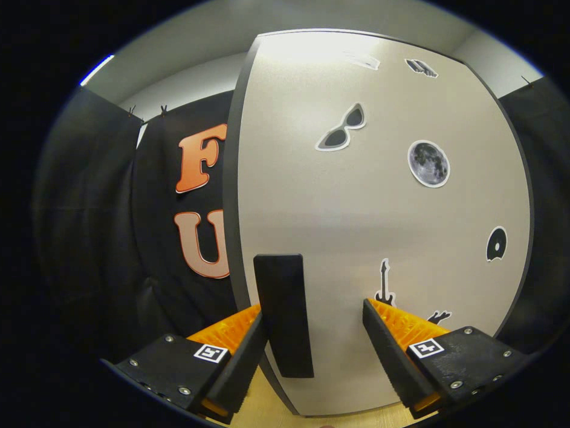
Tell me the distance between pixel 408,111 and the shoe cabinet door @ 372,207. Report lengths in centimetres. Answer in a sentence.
The distance is about 11.6 centimetres.

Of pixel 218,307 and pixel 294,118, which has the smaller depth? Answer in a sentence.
It's pixel 294,118.

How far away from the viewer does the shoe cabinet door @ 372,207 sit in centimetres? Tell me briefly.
Estimated at 13.8 centimetres.

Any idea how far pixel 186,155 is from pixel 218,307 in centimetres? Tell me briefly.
Somewhere around 75.4 centimetres.

